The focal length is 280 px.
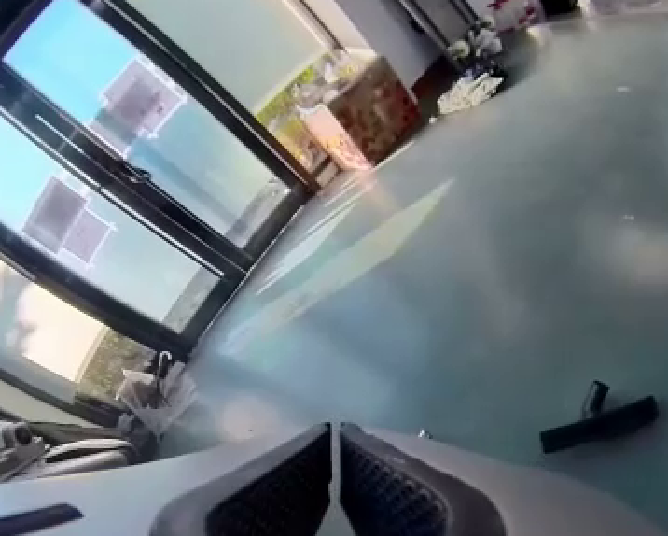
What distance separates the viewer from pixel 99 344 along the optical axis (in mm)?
1696

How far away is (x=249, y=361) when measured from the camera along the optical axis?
4.633 ft

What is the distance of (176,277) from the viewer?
6.074 ft

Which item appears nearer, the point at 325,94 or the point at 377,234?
the point at 377,234

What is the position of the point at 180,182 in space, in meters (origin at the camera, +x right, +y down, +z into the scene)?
(-1.006, -0.574, 1.712)

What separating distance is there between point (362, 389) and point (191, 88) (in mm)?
1957

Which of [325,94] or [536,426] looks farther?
[325,94]

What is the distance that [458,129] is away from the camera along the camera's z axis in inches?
56.66

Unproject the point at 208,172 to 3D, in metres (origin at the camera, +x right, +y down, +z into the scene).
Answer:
(-0.840, -0.645, 1.783)

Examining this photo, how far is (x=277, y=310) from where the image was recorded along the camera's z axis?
1.513 meters

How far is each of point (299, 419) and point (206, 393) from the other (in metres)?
0.858

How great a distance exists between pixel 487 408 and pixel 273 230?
1.826 metres

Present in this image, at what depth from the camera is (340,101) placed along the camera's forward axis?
1570 mm

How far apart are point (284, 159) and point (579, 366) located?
1.963 meters

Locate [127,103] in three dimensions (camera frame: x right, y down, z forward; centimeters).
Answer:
(-126.9, -103.8, 141.8)

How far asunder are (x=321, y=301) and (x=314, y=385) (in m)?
0.404

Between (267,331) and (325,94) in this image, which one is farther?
(325,94)

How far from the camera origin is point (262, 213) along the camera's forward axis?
2.048m

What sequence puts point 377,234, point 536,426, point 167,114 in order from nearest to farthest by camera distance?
point 536,426, point 377,234, point 167,114

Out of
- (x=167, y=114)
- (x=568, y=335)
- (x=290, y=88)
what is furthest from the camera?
(x=290, y=88)

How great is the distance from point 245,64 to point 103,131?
1.022m

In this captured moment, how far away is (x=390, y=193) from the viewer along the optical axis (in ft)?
4.864

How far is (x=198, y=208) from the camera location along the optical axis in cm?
182.0
